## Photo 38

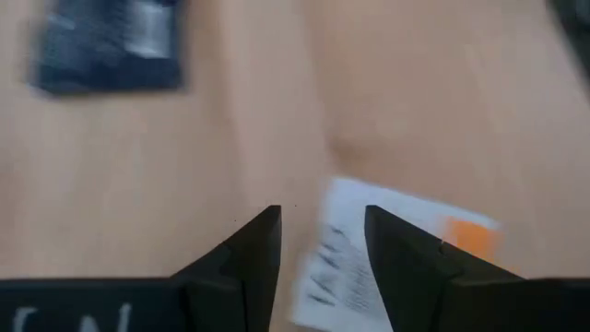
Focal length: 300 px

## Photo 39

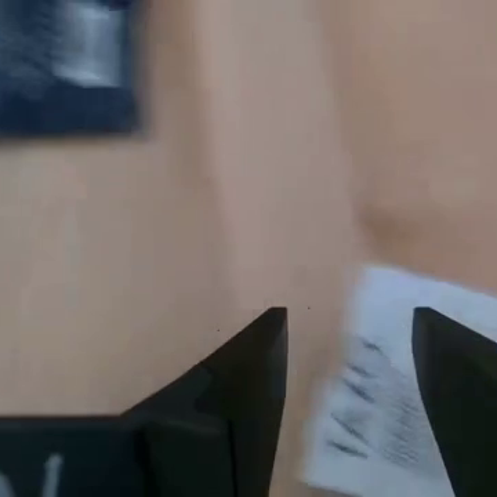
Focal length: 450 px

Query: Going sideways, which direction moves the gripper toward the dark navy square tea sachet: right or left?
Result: left
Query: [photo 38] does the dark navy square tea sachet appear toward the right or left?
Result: left
